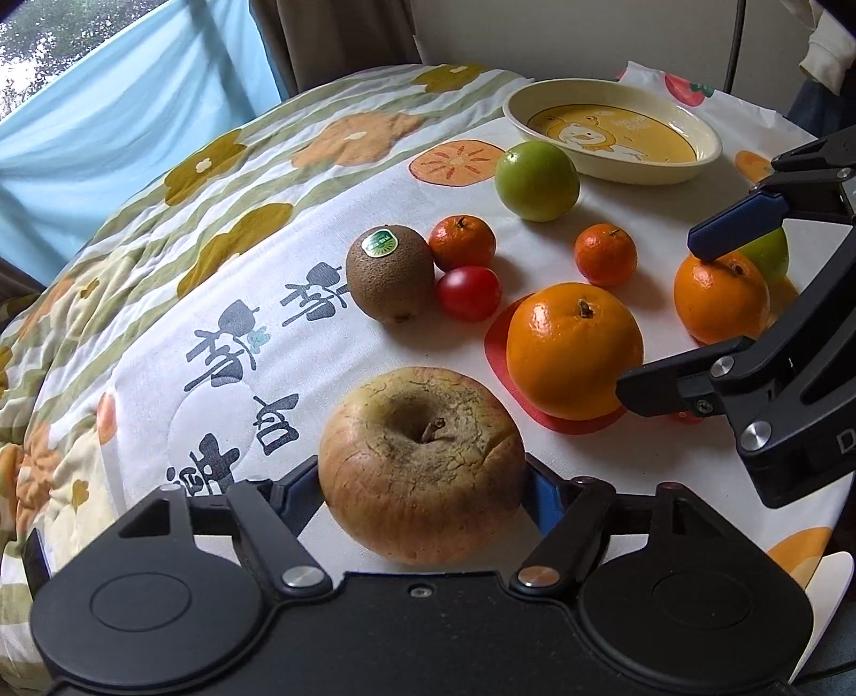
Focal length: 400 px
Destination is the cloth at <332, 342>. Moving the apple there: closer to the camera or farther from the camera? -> Farther.
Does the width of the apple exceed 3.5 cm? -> Yes.
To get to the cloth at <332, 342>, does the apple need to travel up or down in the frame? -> Up.
